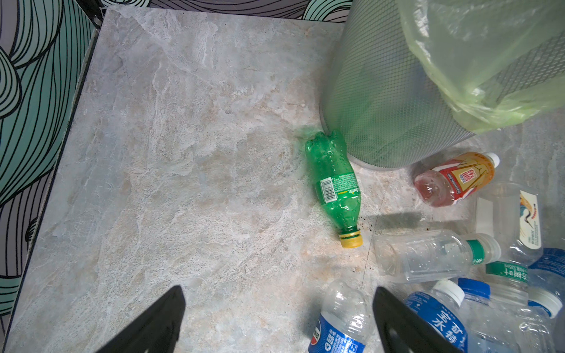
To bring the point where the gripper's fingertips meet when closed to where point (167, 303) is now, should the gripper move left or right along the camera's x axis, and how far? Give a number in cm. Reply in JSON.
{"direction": "left", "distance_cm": 4.4}

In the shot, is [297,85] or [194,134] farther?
[297,85]

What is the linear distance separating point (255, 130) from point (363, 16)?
21.0cm

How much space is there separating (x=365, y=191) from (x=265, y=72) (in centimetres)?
28.3

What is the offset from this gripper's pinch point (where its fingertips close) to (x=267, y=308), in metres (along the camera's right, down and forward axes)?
(-0.014, 0.112, 0.179)

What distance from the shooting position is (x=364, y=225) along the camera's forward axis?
0.32 meters

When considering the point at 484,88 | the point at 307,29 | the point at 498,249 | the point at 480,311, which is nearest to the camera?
the point at 484,88

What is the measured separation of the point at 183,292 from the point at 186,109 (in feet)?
0.90

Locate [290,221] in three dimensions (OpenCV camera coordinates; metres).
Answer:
(0.018, 0.058, 0.311)

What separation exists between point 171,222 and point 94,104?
0.786 feet

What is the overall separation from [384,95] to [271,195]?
197 mm

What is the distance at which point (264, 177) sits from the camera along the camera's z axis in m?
0.33

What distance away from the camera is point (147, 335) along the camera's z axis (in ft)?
0.22

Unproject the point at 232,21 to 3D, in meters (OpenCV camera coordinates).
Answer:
(-0.098, -0.318, 0.420)

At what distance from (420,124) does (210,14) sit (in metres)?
0.45

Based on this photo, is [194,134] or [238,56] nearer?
[194,134]

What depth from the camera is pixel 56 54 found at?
0.35 m

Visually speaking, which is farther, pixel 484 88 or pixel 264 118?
pixel 264 118

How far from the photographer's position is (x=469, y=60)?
0.461 ft

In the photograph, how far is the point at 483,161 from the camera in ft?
1.01

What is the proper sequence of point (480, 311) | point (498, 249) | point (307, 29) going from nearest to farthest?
point (480, 311) < point (498, 249) < point (307, 29)

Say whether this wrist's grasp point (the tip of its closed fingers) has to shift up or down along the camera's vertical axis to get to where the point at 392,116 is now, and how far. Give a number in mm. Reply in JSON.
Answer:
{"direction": "up", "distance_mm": 123}

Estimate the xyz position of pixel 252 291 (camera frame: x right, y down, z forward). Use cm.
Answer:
(-3.6, 14.3, 27.8)

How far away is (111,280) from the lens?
265 mm

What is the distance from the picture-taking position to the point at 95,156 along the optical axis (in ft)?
1.02

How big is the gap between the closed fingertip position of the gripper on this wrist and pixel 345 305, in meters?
0.19

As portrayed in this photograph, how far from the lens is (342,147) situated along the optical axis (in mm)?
293
